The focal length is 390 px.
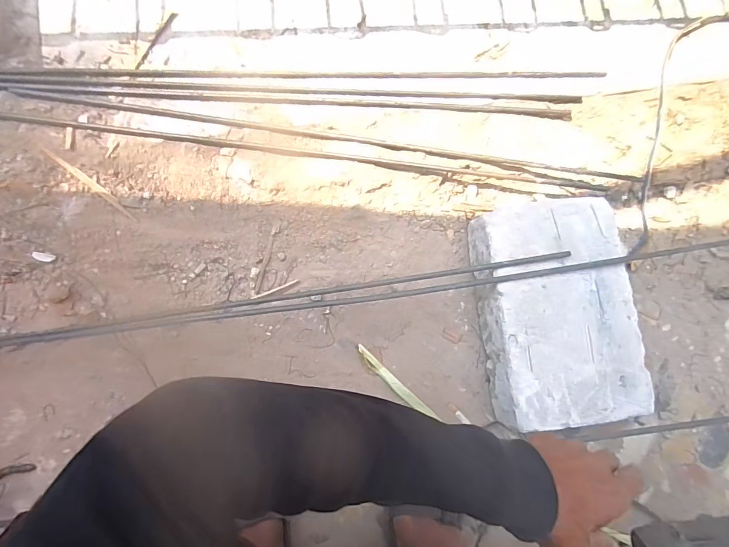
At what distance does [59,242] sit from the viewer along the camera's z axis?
0.594m

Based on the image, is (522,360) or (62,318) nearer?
(522,360)

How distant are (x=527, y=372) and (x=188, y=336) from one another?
49.7 centimetres

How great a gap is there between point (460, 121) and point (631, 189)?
0.338 m

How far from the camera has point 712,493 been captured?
0.604 m

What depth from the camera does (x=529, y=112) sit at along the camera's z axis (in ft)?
2.194

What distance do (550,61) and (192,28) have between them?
1.972ft

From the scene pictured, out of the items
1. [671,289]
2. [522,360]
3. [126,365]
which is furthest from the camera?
[671,289]

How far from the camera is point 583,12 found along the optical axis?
0.707 metres

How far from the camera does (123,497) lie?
0.216m

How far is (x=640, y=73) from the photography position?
2.255 ft

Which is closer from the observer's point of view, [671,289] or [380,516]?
[380,516]

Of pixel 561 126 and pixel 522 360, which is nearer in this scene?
pixel 522 360

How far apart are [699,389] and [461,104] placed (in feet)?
2.007

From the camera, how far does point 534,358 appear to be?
1.748 feet

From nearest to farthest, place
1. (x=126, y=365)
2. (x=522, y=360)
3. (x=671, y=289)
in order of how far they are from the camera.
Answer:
(x=522, y=360) → (x=126, y=365) → (x=671, y=289)

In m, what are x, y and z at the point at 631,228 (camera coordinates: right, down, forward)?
(0.474, -0.080, 0.697)

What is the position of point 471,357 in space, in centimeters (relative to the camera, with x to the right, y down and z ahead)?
(17.2, 13.6, 62.8)

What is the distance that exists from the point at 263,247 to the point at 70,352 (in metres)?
0.328

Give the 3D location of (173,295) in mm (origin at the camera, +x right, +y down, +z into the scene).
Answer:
(-295, 35, 607)

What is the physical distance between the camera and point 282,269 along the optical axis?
631 millimetres

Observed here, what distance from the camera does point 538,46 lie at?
0.682m

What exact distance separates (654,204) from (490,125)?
13.29 inches
